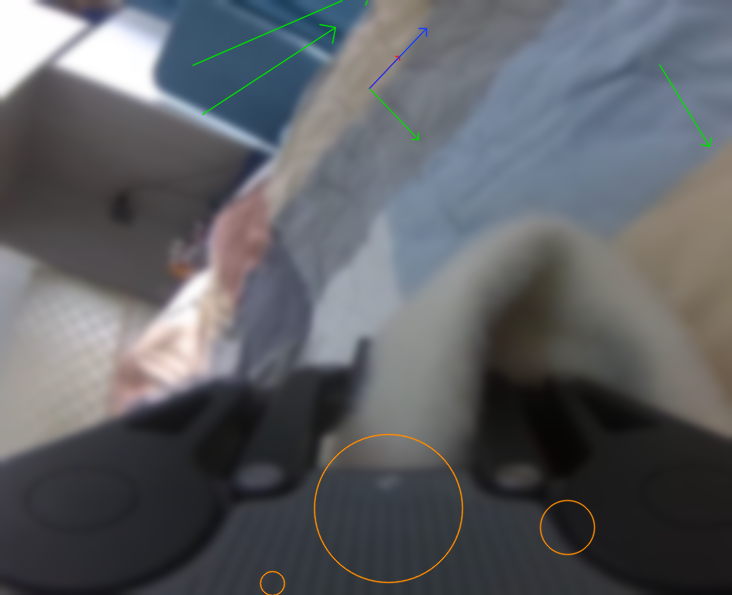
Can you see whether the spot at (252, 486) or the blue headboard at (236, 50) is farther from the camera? the blue headboard at (236, 50)
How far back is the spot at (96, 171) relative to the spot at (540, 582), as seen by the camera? 1268 mm
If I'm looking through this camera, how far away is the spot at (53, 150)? 1200 mm
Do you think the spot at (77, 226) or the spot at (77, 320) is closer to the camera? the spot at (77, 320)
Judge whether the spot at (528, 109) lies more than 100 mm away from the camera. yes
